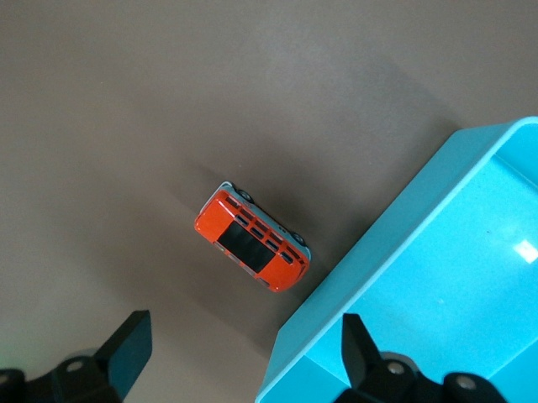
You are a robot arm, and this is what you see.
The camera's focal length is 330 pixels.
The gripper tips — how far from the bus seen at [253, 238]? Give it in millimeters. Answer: 141
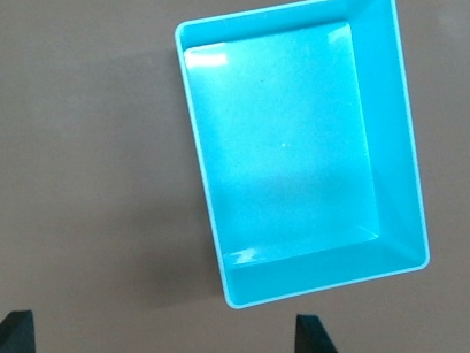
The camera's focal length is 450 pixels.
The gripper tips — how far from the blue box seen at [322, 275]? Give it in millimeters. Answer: 406
